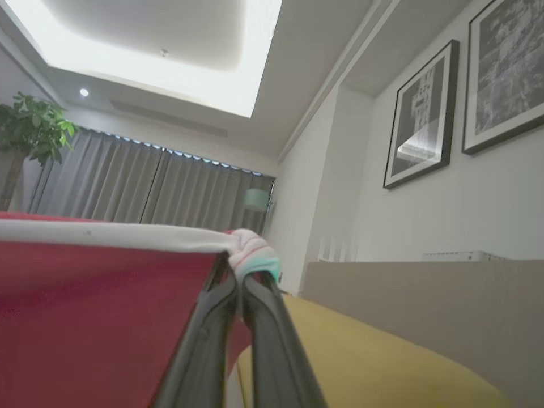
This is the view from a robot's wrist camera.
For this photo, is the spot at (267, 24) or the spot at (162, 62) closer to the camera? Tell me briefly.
I'd say the spot at (267, 24).

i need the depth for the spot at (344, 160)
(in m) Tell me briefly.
2.0m from the camera.

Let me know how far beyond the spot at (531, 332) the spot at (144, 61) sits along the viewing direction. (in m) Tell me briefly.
It's 2.2m deeper.

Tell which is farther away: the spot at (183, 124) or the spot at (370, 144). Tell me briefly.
The spot at (183, 124) sits farther back.

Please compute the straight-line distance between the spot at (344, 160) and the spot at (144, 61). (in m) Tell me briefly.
approx 2.2m

